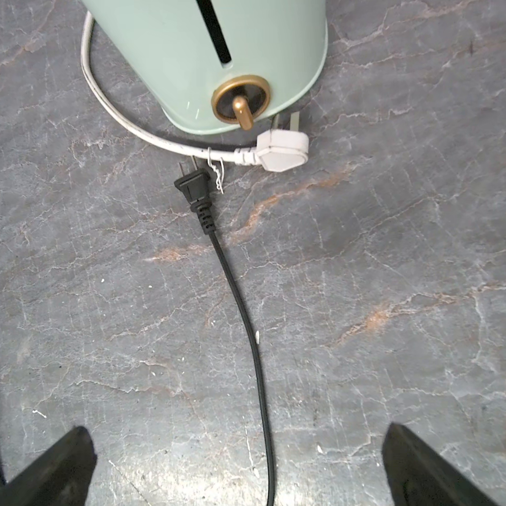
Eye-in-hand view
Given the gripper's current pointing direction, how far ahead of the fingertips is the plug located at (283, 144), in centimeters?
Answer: The fingertips would draw even with the plug located at (283, 144) after a forward move of 15.9 centimeters.
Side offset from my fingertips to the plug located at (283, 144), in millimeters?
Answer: To line the gripper up with the plug located at (283, 144), it needs to move 28 millimeters to the right.
